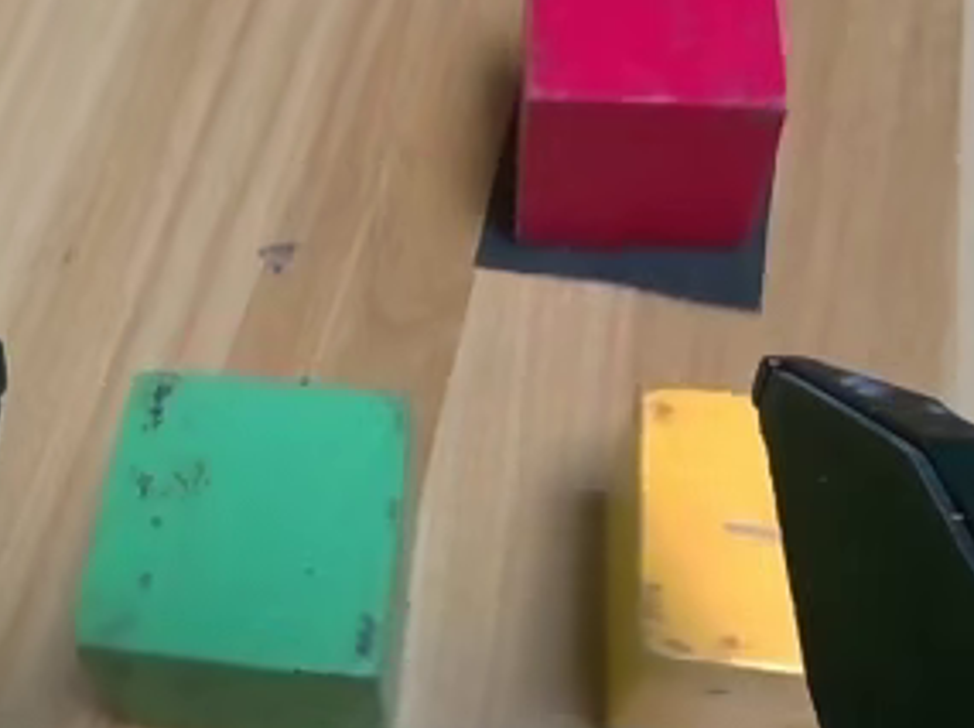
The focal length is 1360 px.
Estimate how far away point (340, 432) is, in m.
0.18
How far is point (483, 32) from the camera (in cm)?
26.7
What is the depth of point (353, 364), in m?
0.23
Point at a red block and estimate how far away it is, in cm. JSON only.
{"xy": [654, 87], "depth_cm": 20.5}
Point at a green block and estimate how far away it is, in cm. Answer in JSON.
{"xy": [244, 569], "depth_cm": 16.9}
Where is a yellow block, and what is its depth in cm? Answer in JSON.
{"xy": [698, 616], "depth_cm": 16.3}
